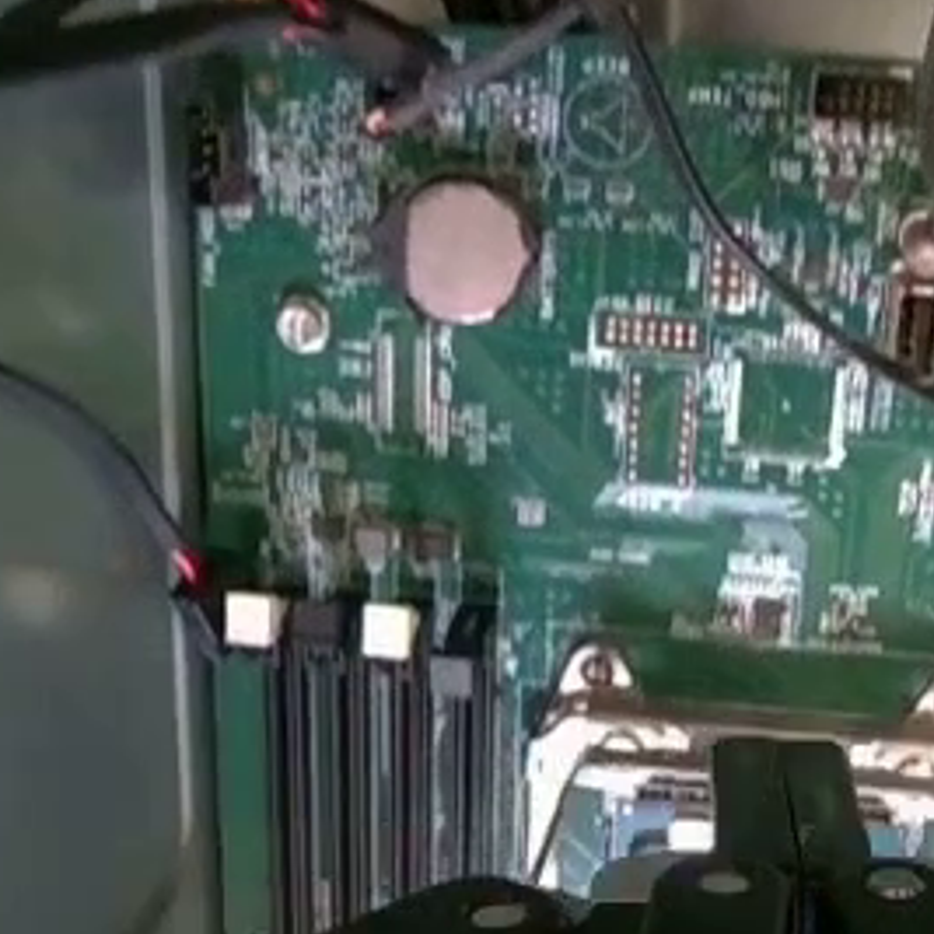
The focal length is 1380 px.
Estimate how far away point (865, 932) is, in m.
0.101
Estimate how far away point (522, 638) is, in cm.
22.0
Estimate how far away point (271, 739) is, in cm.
22.2
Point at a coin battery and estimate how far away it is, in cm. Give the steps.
Pixel: (460, 246)
Edges: (403, 293), (523, 196)
Size in the image = sqrt((523 - 403)^2 + (293 - 196)^2) = 154 px
Actual size ≈ 2.2 cm
Depth = focal length * actual size / size in the image = 1380 * 2.2 / 154 = 19.7 cm
